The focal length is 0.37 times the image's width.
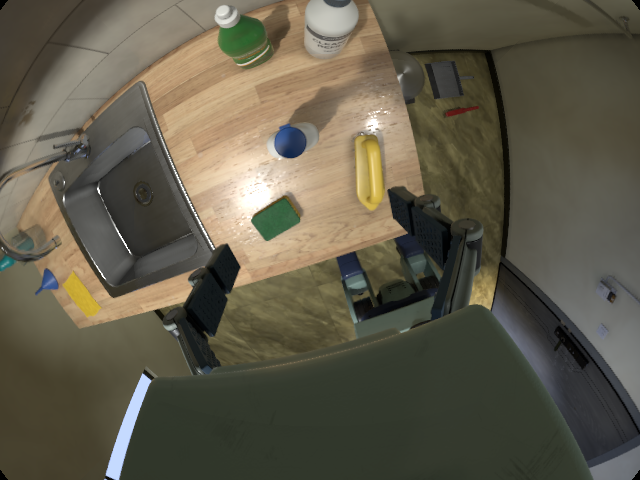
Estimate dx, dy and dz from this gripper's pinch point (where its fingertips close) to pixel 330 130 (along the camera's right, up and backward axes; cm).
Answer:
(2.9, 22.2, -28.5)

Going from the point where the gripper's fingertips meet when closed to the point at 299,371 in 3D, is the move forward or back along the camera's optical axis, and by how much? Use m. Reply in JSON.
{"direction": "back", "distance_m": 0.127}

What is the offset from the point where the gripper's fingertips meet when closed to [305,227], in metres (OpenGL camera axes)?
(-0.026, 0.024, -0.380)

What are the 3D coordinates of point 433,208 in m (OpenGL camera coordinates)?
(0.064, 0.018, -0.122)

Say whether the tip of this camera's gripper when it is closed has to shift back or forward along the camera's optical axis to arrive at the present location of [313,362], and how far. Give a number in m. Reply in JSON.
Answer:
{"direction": "back", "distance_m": 0.125}

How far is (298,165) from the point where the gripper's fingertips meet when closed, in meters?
0.352

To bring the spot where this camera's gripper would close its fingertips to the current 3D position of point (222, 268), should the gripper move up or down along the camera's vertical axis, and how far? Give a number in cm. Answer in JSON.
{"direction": "down", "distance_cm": 2.5}

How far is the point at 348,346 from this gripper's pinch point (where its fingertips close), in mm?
123

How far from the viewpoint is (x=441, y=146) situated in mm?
1339

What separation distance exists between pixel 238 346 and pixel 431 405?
7.853 ft

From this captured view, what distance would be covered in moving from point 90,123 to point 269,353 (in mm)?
2256

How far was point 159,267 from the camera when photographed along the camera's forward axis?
583 millimetres

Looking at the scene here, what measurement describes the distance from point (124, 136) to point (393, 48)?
123.8 centimetres

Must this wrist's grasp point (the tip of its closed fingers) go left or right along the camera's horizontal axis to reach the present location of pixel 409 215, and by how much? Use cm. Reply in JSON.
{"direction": "right", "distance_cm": 6.2}

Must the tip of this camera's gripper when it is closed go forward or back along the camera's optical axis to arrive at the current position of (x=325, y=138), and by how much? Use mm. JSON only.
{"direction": "forward", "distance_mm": 292}

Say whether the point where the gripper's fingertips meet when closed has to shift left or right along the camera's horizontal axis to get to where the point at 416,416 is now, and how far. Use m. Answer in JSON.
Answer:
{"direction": "right", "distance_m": 0.023}

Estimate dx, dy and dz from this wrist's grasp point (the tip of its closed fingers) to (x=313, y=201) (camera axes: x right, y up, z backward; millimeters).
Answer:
(-7, 81, -353)

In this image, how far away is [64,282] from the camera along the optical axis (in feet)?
1.891

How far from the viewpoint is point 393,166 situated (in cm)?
49.7

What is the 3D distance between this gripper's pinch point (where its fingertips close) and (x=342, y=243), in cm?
41.1
